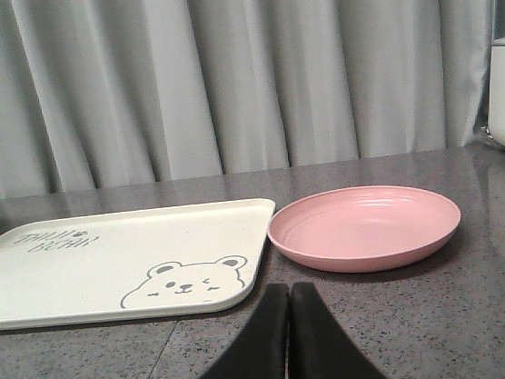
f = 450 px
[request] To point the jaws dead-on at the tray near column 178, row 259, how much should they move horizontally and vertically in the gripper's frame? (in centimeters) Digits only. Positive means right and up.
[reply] -11.8, -16.1
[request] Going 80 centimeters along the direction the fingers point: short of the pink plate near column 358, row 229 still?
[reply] no
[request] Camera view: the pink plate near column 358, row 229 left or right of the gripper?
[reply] right
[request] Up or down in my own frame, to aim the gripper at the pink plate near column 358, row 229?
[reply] down
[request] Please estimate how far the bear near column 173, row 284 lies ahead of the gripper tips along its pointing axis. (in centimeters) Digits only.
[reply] 27.8
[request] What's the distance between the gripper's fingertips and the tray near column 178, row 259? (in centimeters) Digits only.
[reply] 38.9
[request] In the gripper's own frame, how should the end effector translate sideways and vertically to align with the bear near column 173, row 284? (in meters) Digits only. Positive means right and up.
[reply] -0.110, -0.157
